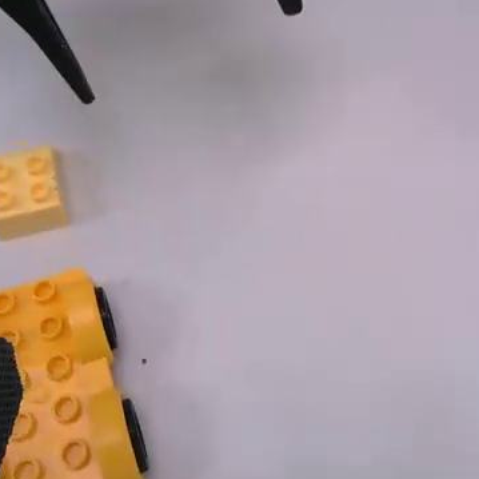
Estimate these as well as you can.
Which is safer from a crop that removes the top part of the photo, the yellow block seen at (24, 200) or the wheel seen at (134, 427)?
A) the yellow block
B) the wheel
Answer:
B) the wheel
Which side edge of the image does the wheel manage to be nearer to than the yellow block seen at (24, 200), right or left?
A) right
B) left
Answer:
A) right
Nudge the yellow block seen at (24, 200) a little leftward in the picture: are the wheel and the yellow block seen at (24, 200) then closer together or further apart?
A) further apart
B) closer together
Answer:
A) further apart
